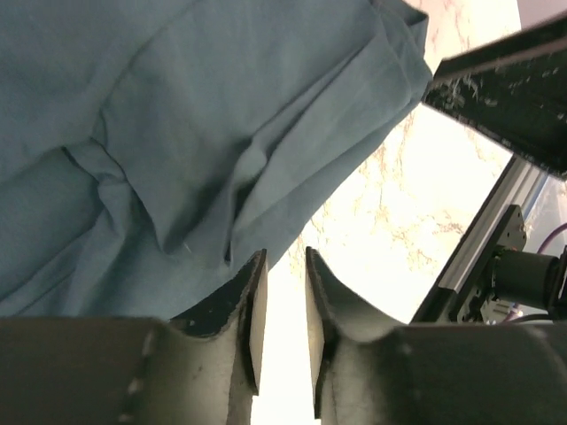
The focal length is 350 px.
> Still short of the cloth seen at 178,133 after the jaws advance 1 inch straight ahead?
Yes
> In which lateral direction, left or right, does the cloth seen at 178,133 sit relative to the gripper?
Left
